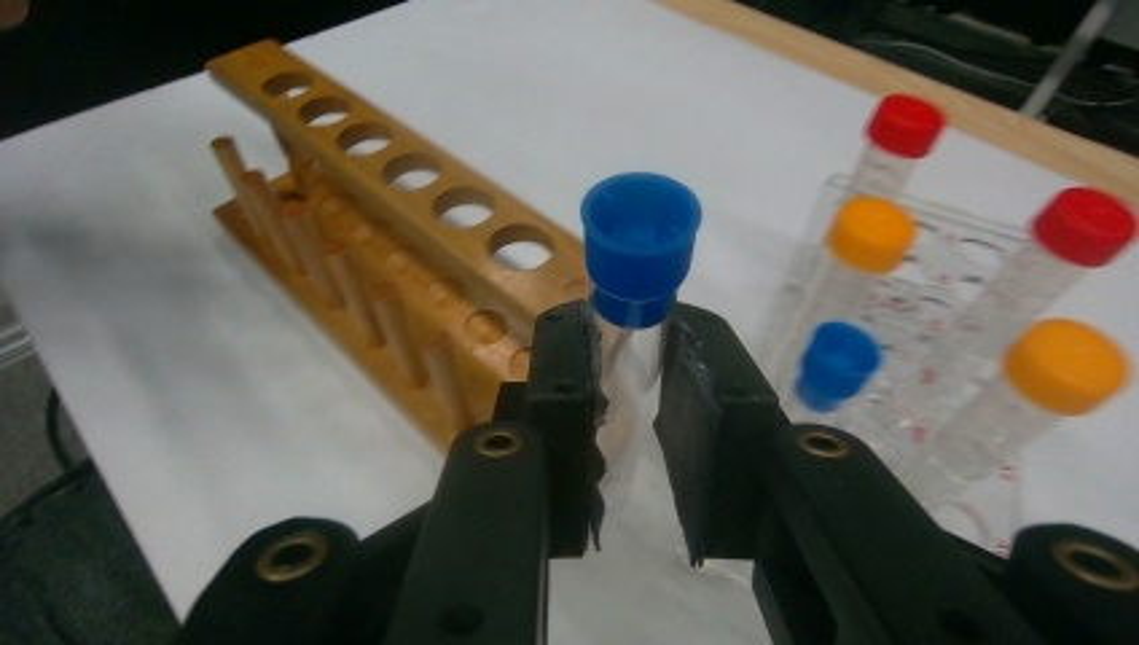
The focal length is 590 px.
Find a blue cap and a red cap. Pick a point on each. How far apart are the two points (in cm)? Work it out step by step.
Blue cap: pixel (638, 208), depth: about 7.1 cm
Red cap: pixel (1086, 224), depth: about 15.0 cm
Gap across the image: about 12.6 cm
Depth gap = 15.0 - 7.1 = 7.9 cm
Straight-line distance = sqrt(gap across the image^2 + depth gap^2) = sqrt(12.6^2 + 7.9^2) = 14.9 cm
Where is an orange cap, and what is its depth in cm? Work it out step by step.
Position in the image: (1065, 364)
Edge pixels: (1032, 400), (1101, 332)
Span in pixels = sqrt((1101 - 1032)^2 + (400 - 332)^2) = 97 px
Real span: about 2.2 cm
Distance from the camera = focal length * real span / span in pixels = 590 * 2.2 / 97 = 13.4 cm
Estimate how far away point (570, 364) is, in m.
0.081
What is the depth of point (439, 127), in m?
0.389
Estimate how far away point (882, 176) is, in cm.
19.1
